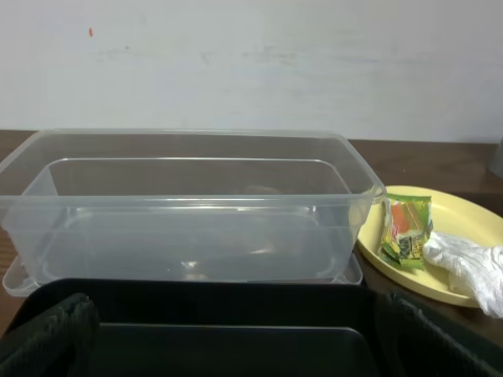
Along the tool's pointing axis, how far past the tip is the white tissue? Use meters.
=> 0.154 m.
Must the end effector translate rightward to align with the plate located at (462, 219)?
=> Yes.
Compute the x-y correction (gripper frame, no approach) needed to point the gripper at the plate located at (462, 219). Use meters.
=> Right 0.273 m, down 0.137 m.
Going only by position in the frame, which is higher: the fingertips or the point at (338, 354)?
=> The fingertips.
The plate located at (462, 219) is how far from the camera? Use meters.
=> 0.401 m.
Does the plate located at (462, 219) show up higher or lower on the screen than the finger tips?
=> Higher.
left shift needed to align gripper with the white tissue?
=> No.
